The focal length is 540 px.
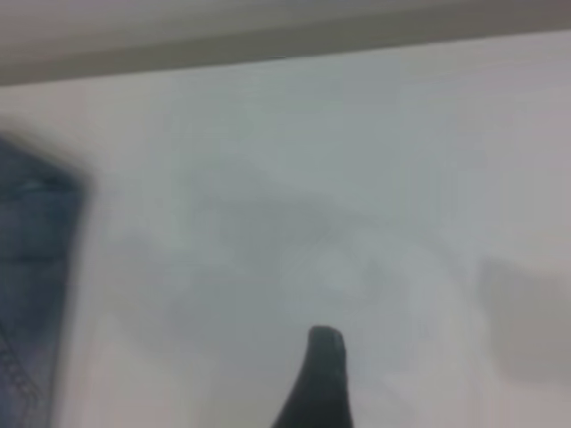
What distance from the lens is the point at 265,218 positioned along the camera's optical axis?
39.8 centimetres

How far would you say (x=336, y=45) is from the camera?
40.4 cm

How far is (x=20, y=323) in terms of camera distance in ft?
1.49

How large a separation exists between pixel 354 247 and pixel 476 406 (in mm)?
122

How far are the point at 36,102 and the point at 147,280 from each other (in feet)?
0.68

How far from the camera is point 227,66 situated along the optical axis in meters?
0.43

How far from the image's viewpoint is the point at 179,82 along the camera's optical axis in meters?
0.45

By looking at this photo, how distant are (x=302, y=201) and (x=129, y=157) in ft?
0.52

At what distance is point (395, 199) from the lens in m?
0.36

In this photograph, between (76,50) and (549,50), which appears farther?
(76,50)

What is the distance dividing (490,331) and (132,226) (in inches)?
10.91

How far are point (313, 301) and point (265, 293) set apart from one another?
37 mm

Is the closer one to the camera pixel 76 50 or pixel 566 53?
pixel 566 53

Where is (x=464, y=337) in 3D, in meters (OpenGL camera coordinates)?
(0.112, -0.072, -0.335)

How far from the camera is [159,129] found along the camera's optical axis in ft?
1.46

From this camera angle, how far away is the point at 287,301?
0.38m

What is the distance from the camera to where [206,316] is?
406mm

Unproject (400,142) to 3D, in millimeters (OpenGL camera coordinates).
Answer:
(80, 53, -365)

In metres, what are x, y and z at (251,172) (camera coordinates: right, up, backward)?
(-0.023, 0.036, -0.408)

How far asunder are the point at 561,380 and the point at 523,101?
168 mm

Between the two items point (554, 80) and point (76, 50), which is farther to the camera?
point (76, 50)
